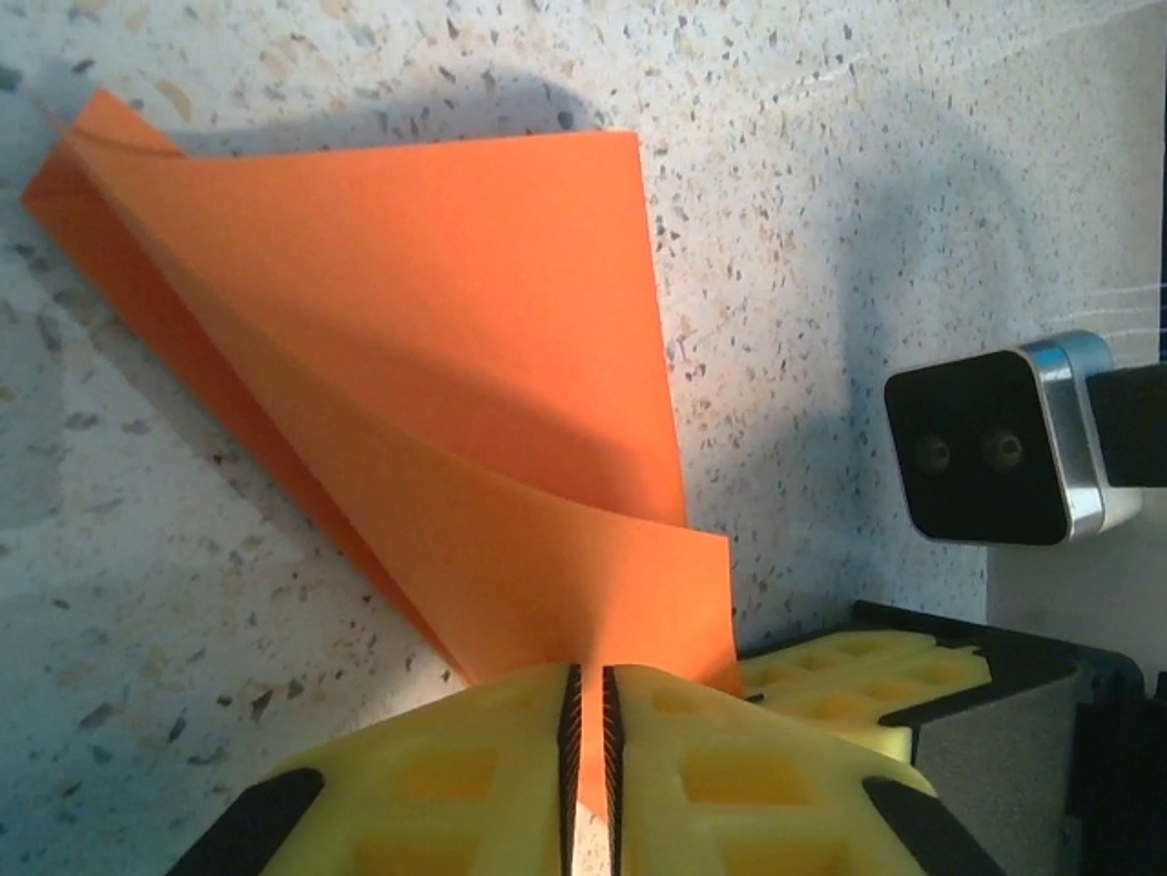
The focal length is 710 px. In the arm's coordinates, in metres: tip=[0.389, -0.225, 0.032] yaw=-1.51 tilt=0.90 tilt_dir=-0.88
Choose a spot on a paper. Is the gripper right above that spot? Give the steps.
Paper: pixel (422, 349)
Going straight down, the gripper lands at: (576, 692)
Error right in the picture ≈ -0.020 m
Error up in the picture ≈ 0.044 m
Picture right, in the arm's axes = (cos(yaw), sin(yaw)) = (cos(-1.51), sin(-1.51)) = (0.061, -0.998)
Picture up, in the arm's axes = (-sin(yaw), cos(yaw)) = (0.998, 0.061)
Move = error right · picture right + error up · picture up = -0.020 · (0.061, -0.998) + 0.044 · (0.998, 0.061) = (0.043, 0.023) m
New position = tip + move = (0.389, -0.225) + (0.043, 0.023) = (0.432, -0.202) m
Length of the move = √(0.043² + 0.023²) = 0.049 m
Lined up (within 0.02 m)? 0.049 ≥ 0.02, so no
